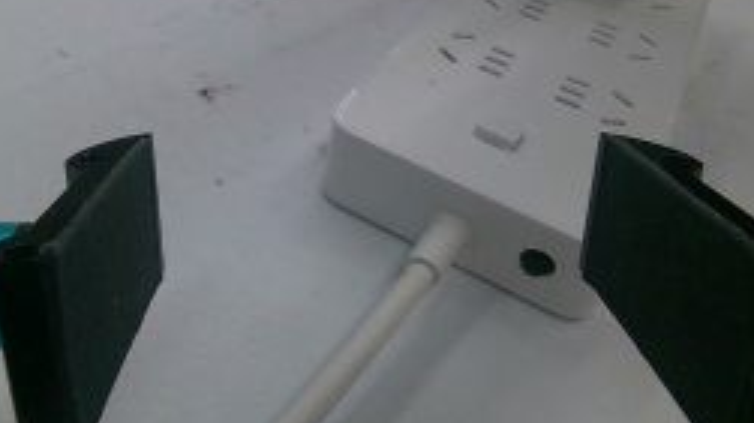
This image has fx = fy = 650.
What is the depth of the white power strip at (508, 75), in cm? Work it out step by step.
Real size ≈ 8.1 cm
Edge pixels: (412, 33), (653, 140)
Size in pixels = √((653 - 412)² + (140 - 33)²) = 264 px
Distance = focal length · real size / size in pixels = 650 · 8.1 / 264 = 19.9 cm
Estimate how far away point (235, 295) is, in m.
0.17
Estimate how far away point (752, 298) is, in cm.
7.2
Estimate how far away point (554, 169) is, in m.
0.18
